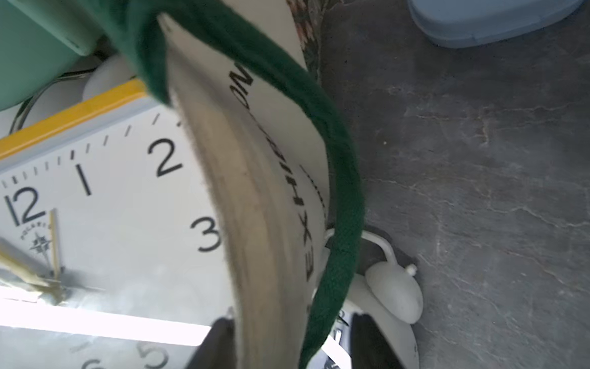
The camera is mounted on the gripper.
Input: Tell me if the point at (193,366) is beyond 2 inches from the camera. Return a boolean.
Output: True
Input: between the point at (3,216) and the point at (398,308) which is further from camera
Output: The point at (398,308) is farther.
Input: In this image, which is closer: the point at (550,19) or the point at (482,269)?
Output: The point at (550,19) is closer.
